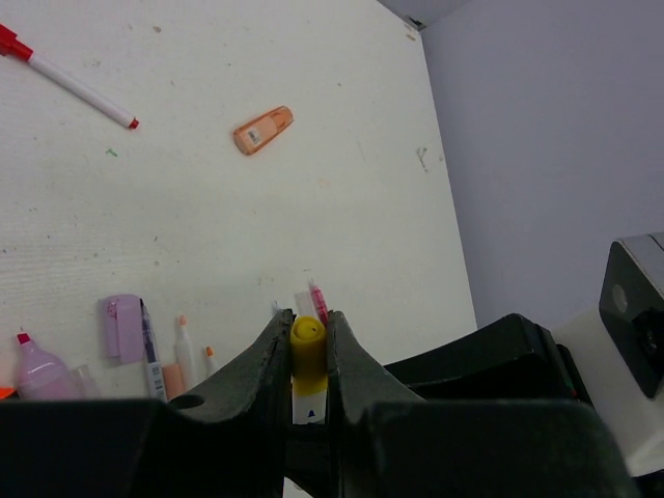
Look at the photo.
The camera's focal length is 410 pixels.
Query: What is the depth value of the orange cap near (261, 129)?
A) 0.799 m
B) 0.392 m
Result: B
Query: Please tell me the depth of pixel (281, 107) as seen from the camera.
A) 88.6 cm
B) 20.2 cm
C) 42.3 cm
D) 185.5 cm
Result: C
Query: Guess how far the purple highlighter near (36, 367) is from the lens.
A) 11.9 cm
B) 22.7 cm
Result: B
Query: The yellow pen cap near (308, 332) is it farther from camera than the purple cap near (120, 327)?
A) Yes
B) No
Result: B
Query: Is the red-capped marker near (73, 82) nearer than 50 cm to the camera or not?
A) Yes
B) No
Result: A
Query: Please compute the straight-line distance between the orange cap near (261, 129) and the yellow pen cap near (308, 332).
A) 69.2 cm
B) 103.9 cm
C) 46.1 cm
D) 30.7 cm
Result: D
